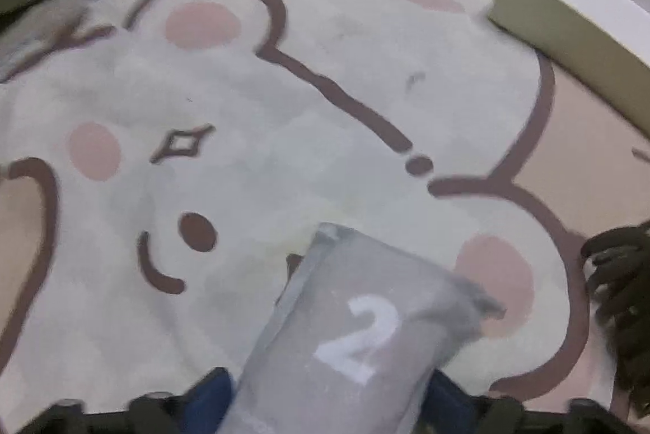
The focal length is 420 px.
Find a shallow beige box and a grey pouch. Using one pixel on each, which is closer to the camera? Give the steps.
Shallow beige box: pixel (580, 1), depth: about 28.3 cm
Grey pouch: pixel (325, 409), depth: about 12.0 cm
Comparison: 12.0 < 28.3
Closer to the camera: grey pouch
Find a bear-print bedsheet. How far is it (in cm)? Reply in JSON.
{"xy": [98, 235], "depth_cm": 17.5}
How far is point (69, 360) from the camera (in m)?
0.154
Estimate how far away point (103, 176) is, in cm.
18.5
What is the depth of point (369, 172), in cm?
19.4
